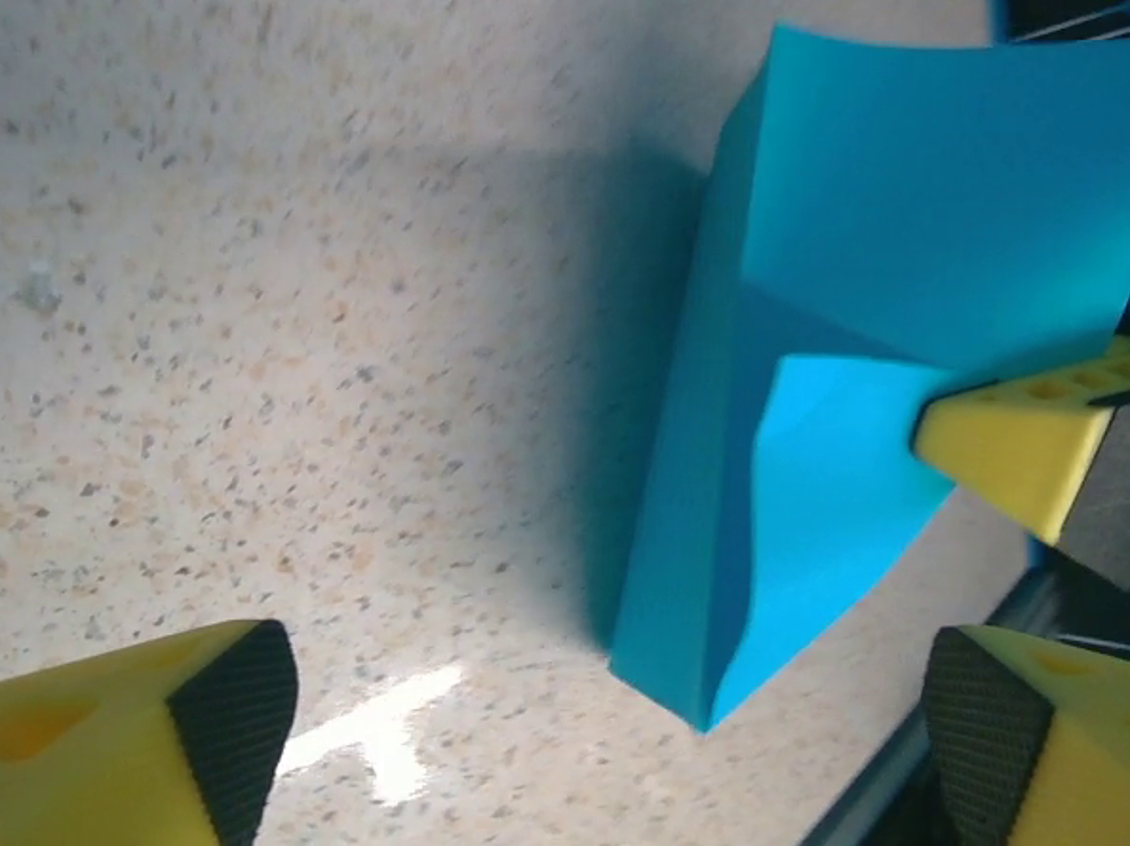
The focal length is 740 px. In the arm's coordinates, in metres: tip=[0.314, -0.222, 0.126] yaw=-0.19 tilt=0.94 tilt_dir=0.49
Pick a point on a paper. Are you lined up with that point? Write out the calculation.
Paper: at (883, 314)
Going straight down, the gripper lands at: (248, 552)
Gap right in the picture ≈ 0.112 m
Gap up in the picture ≈ 0.059 m
Picture right, in the arm's axes = (cos(yaw), sin(yaw)) = (cos(-0.19), sin(-0.19)) = (0.982, -0.189)
Picture up, in the arm's axes = (-sin(yaw), cos(yaw)) = (0.189, 0.982)
Move = gap right · picture right + gap up · picture up = 0.112 · (0.982, -0.189) + 0.059 · (0.189, 0.982) = (0.121, 0.037) m
New position = tip + move = (0.314, -0.222) + (0.121, 0.037) = (0.435, -0.185) m
Distance to move = √(0.121² + 0.037²) = 0.127 m
Lined up (within 0.02 m)? 0.127 ≥ 0.02, so no
